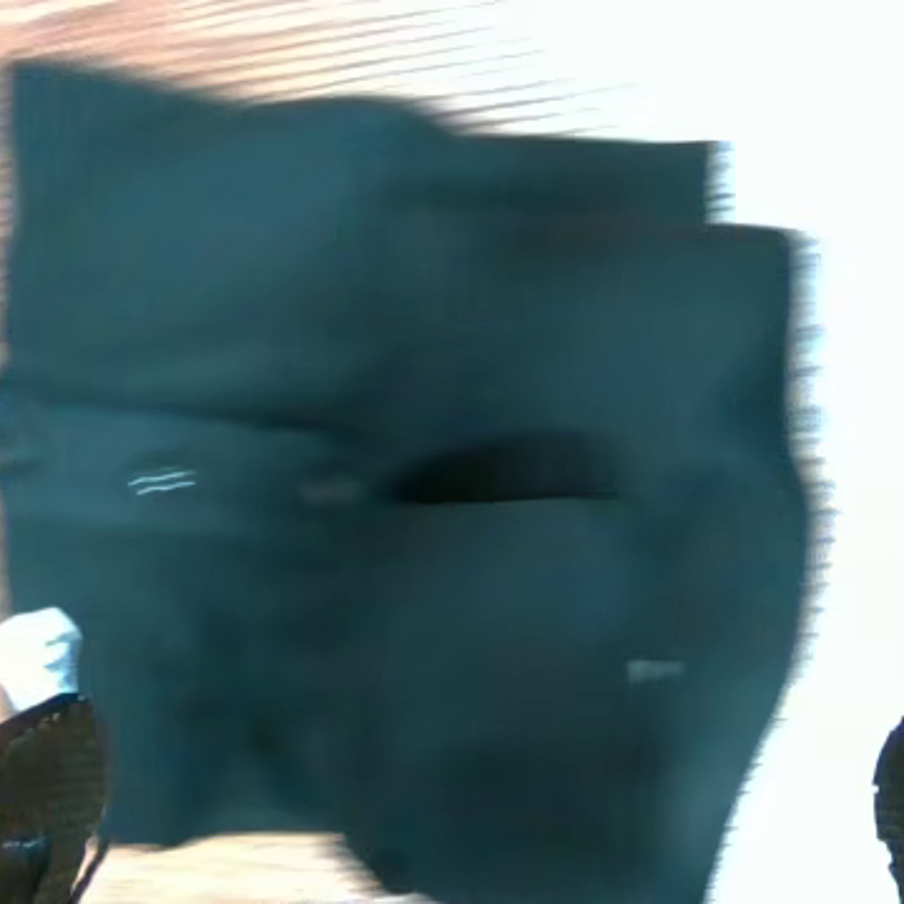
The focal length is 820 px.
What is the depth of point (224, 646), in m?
0.252
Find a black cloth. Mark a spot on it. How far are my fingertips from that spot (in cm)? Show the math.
Where the fingertips would meet: at (489, 742), depth ≈ 9.5 cm
Black cloth: at (398, 480), depth ≈ 23.8 cm
Ahead = object depth − fingertip depth = 23.8 − 9.5 = 14.3 cm
Right of the fingertips ≈ -2.8 cm
Down from the fingertips ≈ -2.6 cm
Total distance = √(ahead² + right² + down²) = √(14.3² + (-2.8)² + (-2.6)²) = 14.8 cm
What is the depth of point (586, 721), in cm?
24.1
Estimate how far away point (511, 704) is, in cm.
24.3
